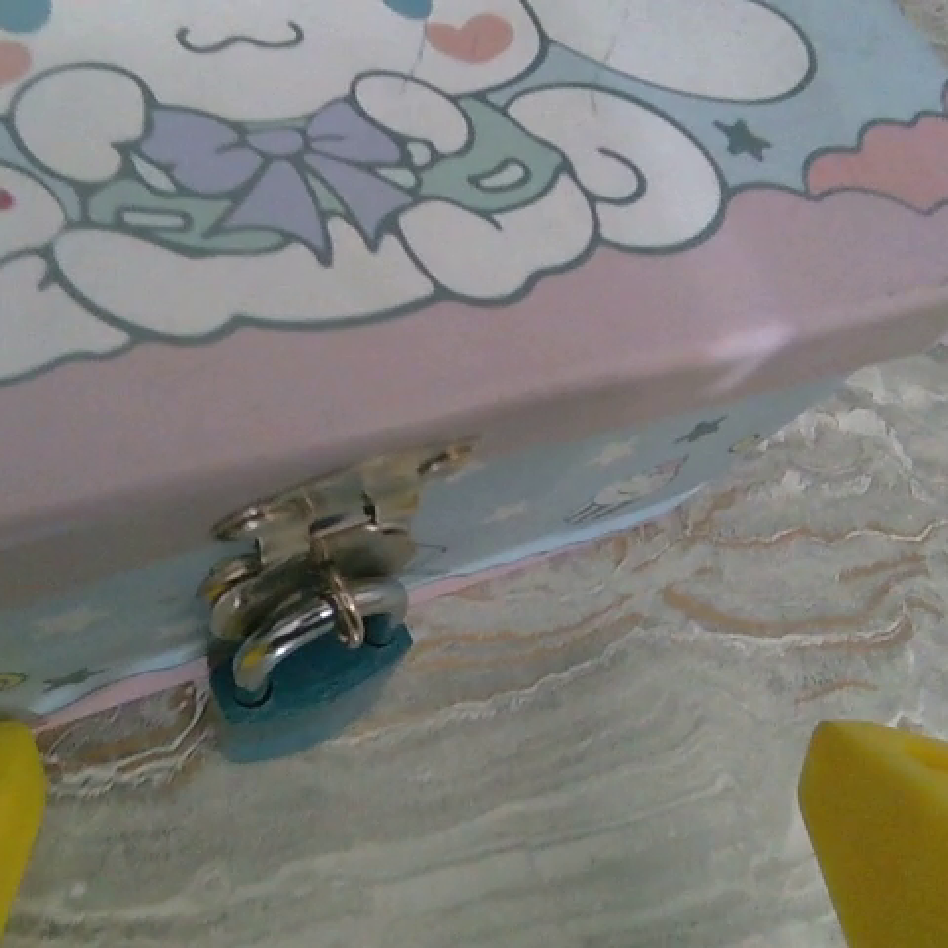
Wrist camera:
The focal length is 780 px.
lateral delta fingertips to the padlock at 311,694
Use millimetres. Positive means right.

-13

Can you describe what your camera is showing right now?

A pastel cartoon box with a white long-eared character on its lid is fastened with a metal clasp and a blue padlock, on a surface with a wavy, stone-like pattern, with yellow gripper fingers at the lower edges.

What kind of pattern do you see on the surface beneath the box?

It has wavy, layered streaks of grey, white and tan, like marble or stone.

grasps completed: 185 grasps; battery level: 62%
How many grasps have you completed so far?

185 grasps

